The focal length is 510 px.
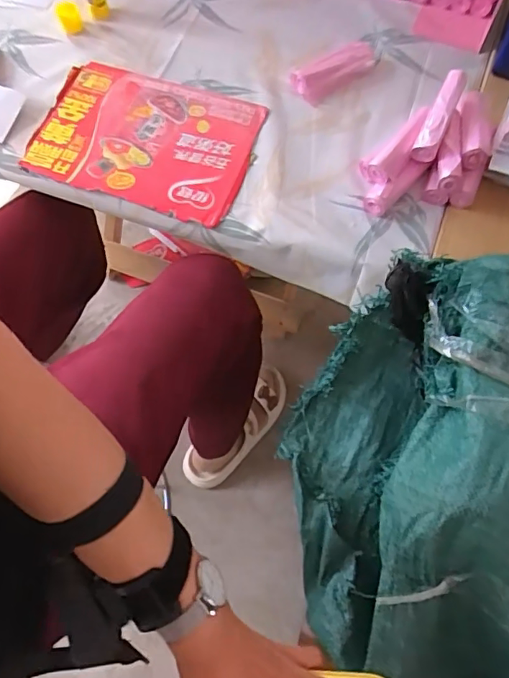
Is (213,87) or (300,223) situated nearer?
(300,223)

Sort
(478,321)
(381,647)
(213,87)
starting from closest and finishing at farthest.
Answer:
(381,647) → (478,321) → (213,87)

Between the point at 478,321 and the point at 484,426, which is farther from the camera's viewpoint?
the point at 478,321

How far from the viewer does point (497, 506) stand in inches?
15.95

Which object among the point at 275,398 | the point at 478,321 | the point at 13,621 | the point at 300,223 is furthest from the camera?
the point at 275,398

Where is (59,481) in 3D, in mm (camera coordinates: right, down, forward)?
(-108, 79, 282)

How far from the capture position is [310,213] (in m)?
0.63

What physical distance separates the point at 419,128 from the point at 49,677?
1041mm

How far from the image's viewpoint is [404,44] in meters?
0.75

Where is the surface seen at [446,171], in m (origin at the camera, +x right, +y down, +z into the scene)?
(0.224, -0.196, 0.599)

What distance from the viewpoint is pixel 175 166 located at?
659 millimetres

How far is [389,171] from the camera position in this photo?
2.019 ft

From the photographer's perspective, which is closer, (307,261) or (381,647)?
(381,647)

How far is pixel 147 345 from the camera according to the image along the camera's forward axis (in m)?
0.54

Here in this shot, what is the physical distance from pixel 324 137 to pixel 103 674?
0.97 metres

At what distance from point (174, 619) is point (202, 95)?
2.095ft

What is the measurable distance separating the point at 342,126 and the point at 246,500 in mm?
713

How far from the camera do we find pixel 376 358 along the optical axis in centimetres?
59.0

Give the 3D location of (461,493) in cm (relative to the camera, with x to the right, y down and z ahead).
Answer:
(17.0, 12.6, 41.9)

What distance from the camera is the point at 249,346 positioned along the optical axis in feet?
2.20

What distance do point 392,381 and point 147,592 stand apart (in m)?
0.37

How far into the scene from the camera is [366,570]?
51.2 centimetres

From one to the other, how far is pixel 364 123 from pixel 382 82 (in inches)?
2.88
